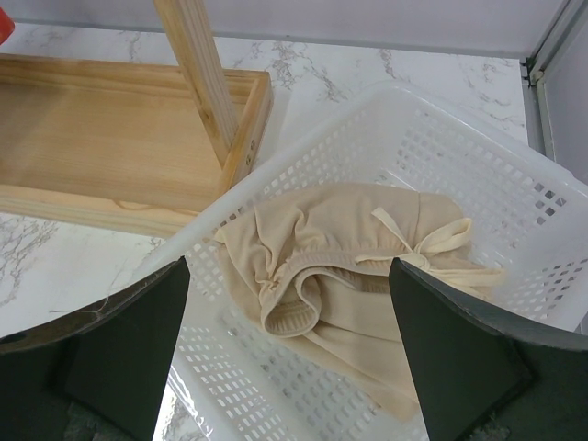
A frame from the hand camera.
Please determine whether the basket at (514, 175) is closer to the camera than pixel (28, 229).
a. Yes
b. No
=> a. Yes
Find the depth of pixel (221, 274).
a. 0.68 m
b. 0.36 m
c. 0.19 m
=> b. 0.36 m
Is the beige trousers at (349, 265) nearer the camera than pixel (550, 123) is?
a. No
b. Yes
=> b. Yes
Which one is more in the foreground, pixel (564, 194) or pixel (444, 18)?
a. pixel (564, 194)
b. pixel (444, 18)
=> a. pixel (564, 194)
